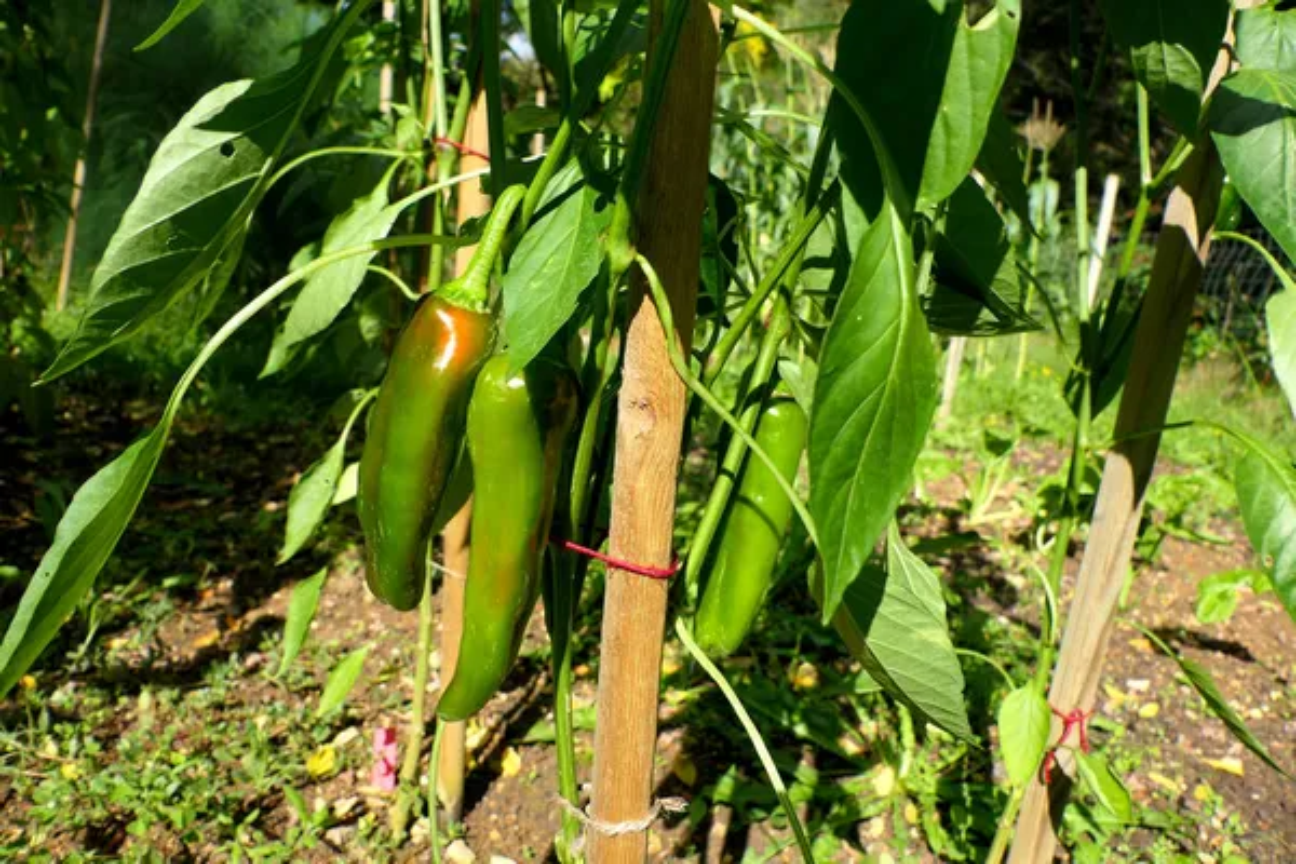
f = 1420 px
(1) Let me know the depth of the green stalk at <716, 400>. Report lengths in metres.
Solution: 0.464 m.
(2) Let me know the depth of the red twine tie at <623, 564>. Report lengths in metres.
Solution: 0.512 m.
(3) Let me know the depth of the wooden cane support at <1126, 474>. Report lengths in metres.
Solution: 0.660 m.
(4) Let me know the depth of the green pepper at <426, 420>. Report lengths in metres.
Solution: 0.487 m.
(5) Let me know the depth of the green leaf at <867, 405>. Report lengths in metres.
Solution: 0.384 m.
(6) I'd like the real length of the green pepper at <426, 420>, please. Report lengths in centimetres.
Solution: 14.6 cm.
